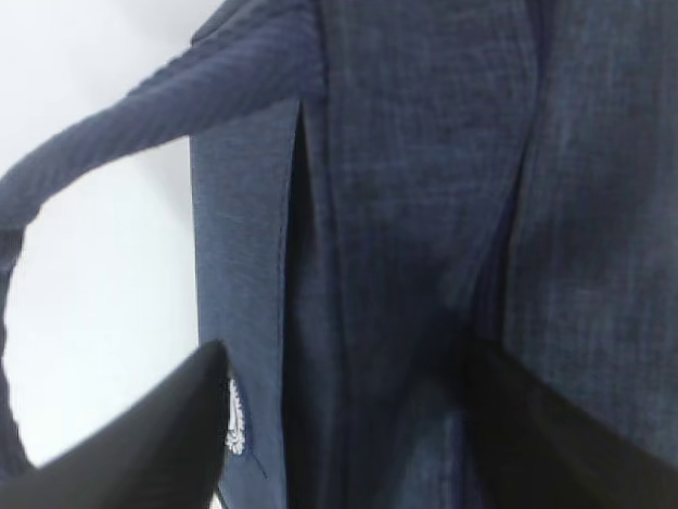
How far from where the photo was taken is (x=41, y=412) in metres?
0.248

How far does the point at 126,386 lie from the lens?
10.03 inches

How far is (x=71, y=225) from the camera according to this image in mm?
241

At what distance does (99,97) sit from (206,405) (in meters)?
0.187

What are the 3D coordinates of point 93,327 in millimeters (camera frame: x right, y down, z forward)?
(-113, 33, 248)

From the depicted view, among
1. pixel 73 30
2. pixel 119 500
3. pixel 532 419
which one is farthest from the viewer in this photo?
pixel 73 30

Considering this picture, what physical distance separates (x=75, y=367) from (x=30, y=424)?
32 mm

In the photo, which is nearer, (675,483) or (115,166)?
(675,483)

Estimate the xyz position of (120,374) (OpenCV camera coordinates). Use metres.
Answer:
(-0.102, 0.056, 0.253)

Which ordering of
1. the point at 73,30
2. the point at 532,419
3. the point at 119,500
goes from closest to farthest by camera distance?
the point at 119,500, the point at 532,419, the point at 73,30

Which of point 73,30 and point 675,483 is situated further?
point 73,30

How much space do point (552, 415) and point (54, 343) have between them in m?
0.228

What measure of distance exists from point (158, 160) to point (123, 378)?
10.3cm

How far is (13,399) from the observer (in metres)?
0.244

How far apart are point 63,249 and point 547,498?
227mm

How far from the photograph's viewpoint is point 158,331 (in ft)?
0.837

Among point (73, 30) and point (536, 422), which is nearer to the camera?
point (536, 422)

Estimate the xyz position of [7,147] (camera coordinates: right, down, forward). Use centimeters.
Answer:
(-14.4, -4.7, 23.2)

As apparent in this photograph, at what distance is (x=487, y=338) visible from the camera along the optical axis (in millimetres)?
118

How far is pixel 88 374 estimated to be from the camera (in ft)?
0.821

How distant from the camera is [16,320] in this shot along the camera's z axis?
24.1 centimetres

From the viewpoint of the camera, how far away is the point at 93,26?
23.4cm

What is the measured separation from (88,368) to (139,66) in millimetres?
140
